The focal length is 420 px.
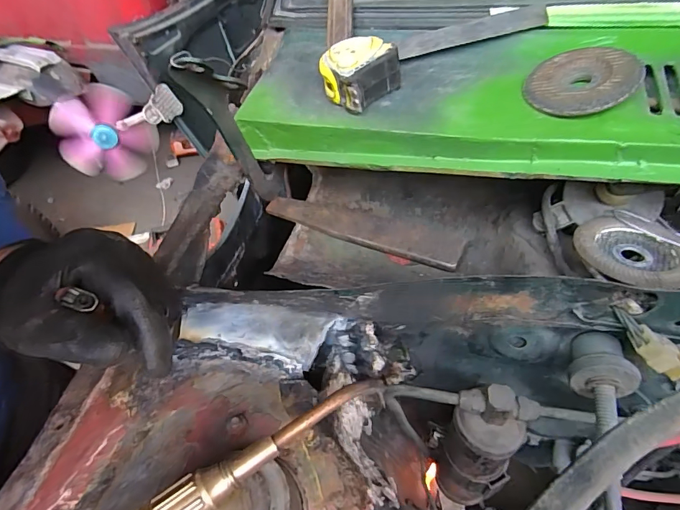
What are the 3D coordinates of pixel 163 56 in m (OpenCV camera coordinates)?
(-0.628, -0.709, 1.493)

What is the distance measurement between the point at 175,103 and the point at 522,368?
1.50 metres

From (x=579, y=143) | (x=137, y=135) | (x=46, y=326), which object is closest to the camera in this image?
(x=46, y=326)

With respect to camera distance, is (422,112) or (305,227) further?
(305,227)

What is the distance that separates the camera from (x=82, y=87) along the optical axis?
4.910 feet

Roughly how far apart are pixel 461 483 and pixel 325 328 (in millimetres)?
226

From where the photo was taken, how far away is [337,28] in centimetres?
46.5

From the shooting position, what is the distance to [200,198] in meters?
0.40

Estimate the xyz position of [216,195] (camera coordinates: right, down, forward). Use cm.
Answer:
(-11.9, -5.7, 40.4)

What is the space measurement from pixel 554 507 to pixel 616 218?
261 mm

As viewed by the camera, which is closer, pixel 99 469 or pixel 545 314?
pixel 99 469

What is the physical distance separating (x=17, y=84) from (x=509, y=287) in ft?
5.98

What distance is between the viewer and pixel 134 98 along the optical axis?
1.77 m

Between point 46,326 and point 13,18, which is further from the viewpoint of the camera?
point 13,18

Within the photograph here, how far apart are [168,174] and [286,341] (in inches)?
84.14

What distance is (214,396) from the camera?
31.0cm

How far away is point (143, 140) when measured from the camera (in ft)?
4.67

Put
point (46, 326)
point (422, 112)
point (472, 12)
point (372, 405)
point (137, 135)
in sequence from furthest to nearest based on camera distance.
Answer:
point (137, 135)
point (372, 405)
point (472, 12)
point (422, 112)
point (46, 326)

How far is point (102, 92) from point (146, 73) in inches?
6.05

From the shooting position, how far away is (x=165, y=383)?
0.32m

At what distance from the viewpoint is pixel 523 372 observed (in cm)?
40.0

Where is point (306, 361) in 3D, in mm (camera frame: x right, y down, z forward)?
(-28, 87, 344)

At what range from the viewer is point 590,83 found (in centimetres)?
33.0
